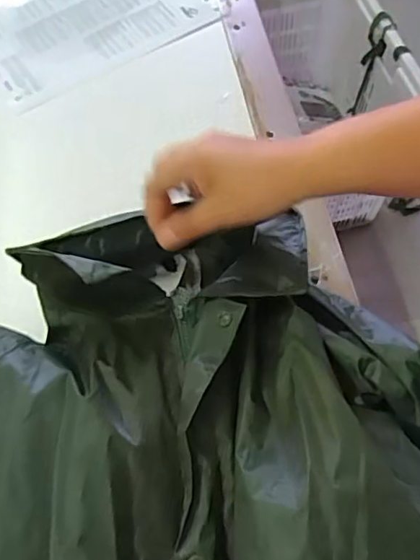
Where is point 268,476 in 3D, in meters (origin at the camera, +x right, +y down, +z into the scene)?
(0.038, 0.130, 0.362)

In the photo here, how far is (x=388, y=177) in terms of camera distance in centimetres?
37.3

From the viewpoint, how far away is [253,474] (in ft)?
1.203

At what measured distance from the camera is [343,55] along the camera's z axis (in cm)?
164.4

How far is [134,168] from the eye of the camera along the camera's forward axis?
0.637 m

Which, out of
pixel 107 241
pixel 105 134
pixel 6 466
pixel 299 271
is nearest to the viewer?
pixel 6 466

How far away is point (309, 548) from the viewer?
1.086ft

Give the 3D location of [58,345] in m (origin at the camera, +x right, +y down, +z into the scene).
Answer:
(-0.129, 0.056, 0.472)

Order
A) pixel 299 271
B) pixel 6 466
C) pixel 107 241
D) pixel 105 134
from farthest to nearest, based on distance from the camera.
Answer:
pixel 105 134, pixel 107 241, pixel 299 271, pixel 6 466

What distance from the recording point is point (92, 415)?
0.367m

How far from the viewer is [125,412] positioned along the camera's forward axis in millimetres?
374

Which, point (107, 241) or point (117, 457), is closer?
point (117, 457)

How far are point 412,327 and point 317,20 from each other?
0.897 m

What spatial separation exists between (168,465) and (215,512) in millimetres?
44

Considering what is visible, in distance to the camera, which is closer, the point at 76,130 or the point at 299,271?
the point at 299,271

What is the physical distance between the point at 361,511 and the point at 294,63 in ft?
5.107

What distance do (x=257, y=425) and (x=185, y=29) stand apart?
1.745ft

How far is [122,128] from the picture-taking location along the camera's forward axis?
0.646m

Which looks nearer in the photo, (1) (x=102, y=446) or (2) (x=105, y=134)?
(1) (x=102, y=446)

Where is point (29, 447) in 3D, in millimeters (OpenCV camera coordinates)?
(-116, 109, 355)

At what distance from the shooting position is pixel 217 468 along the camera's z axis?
15.18 inches

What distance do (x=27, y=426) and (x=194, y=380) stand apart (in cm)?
11.8

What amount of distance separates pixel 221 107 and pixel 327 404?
1.302 ft
